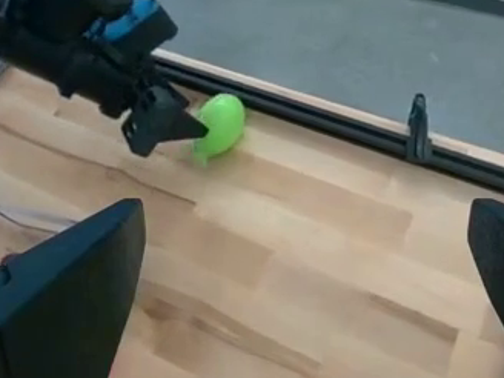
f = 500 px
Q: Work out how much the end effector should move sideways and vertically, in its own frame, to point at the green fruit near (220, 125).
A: 6.8 centimeters to the left, 12.2 centimeters down.
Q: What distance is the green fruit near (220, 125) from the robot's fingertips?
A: 43.0 centimeters.
